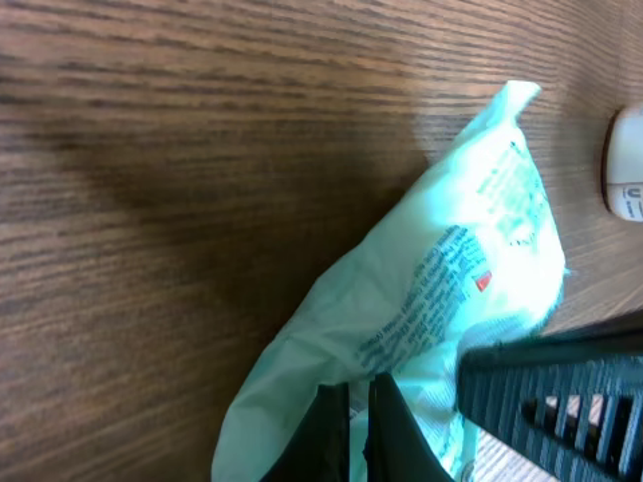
Question: I want to know how far pixel column 261, row 356 is from the camera. I need it in millimetres. No need to be exact.
Answer: Its depth is about 98 mm.

Question: I want to know how far pixel column 308, row 293 is from the camera. I need it in millimetres. No need to be exact.
Answer: Its depth is about 104 mm.

Question: I want to know how far pixel column 405, row 269 is from the camera. I need it in millimetres. No need to be exact.
Answer: Its depth is about 101 mm.

Question: I want to know how far pixel column 276, row 449 is from the camera. I need it in millimetres. No need to be exact.
Answer: Its depth is about 94 mm.

